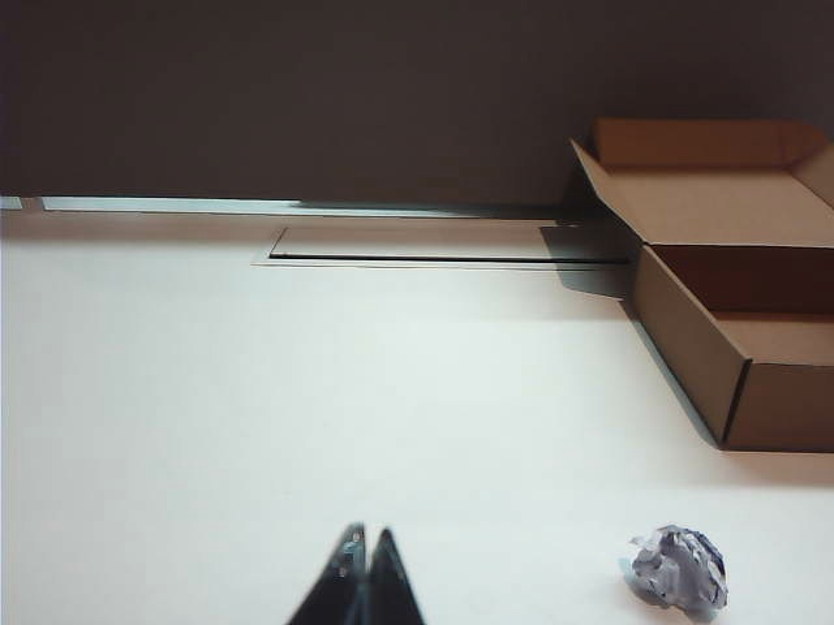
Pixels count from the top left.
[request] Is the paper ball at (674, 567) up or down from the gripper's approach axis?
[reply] Go down.
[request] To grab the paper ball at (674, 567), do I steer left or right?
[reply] The paper ball at (674, 567)? right.
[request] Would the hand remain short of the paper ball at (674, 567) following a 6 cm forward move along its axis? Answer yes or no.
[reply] yes
